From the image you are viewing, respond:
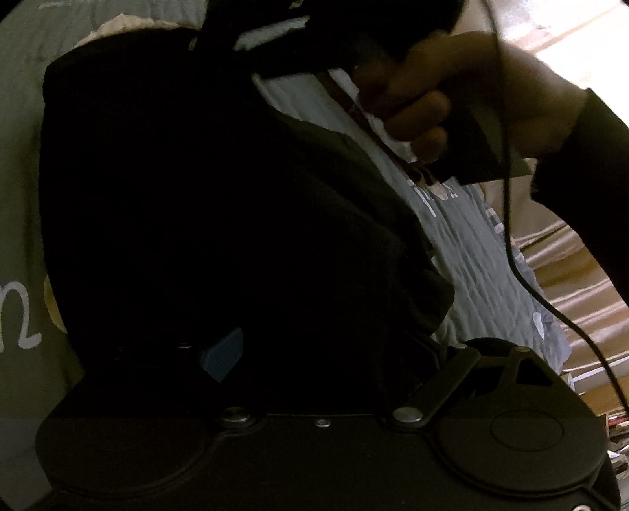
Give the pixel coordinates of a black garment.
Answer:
[204,204]

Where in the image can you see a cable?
[508, 236]

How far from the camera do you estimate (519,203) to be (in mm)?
1006

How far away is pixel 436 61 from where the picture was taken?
10.5 cm

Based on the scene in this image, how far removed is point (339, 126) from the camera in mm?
409

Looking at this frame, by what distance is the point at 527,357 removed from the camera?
0.078 m

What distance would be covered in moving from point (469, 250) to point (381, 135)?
23.8cm

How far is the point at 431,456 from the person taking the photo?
46mm

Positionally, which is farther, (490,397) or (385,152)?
(385,152)

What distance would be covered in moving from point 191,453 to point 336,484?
2.9cm

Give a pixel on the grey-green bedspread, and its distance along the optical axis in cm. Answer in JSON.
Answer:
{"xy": [471, 243], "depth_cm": 46.2}

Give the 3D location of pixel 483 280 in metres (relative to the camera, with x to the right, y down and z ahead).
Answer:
(0.262, 0.036, 0.423)

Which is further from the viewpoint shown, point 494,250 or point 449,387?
point 494,250

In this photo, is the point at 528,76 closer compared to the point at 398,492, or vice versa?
the point at 398,492

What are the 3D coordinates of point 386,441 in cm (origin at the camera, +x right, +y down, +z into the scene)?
(1.4, 3.9, 5.2)

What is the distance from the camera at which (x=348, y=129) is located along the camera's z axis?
0.419 m

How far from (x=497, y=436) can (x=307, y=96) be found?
0.466 meters

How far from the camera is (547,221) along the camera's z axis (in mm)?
967

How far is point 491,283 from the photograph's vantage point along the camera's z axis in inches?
17.13

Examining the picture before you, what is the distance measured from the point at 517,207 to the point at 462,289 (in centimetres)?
93.1
